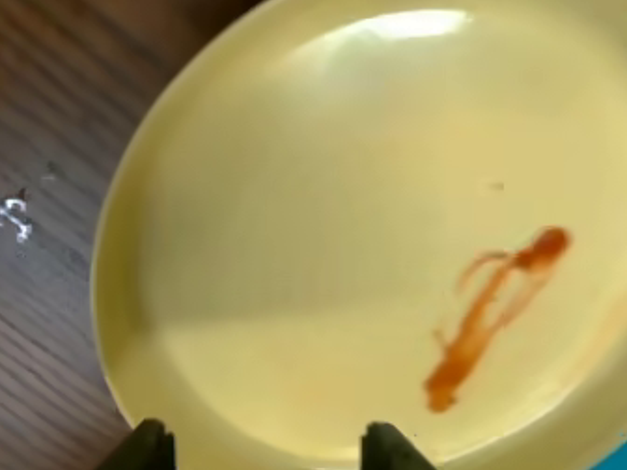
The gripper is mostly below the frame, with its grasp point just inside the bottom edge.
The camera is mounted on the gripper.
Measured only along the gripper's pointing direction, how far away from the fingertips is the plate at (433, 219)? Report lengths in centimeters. 9.8
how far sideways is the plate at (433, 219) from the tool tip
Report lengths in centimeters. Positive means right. +5.1
